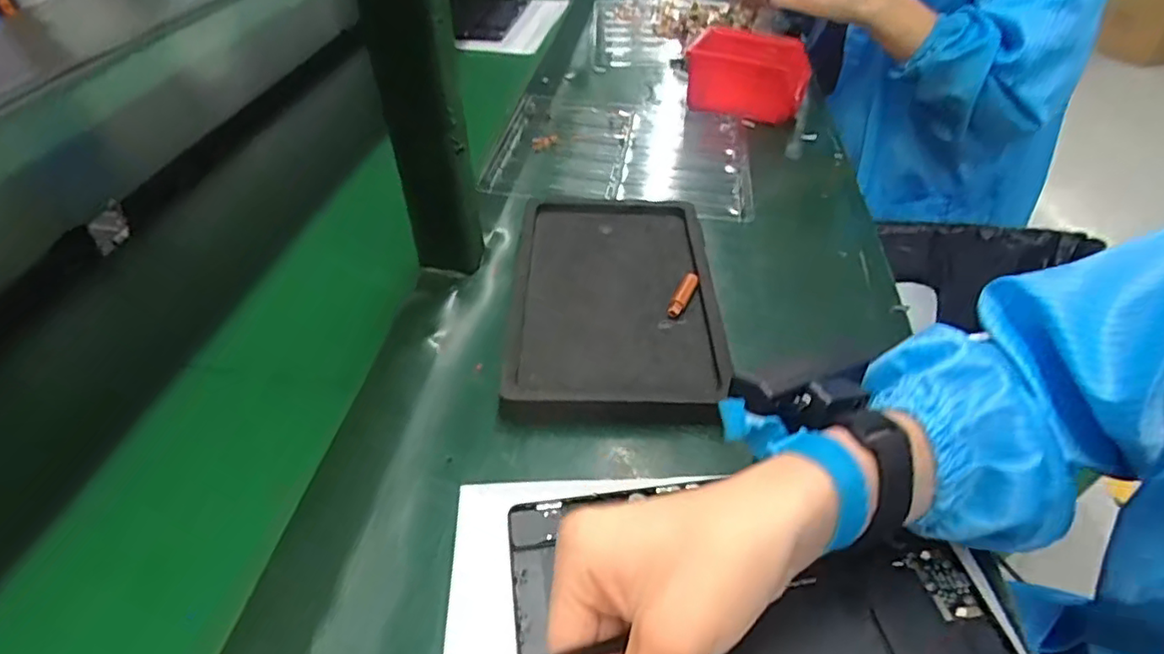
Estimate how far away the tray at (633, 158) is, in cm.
69.2
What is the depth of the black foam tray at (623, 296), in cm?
50.1
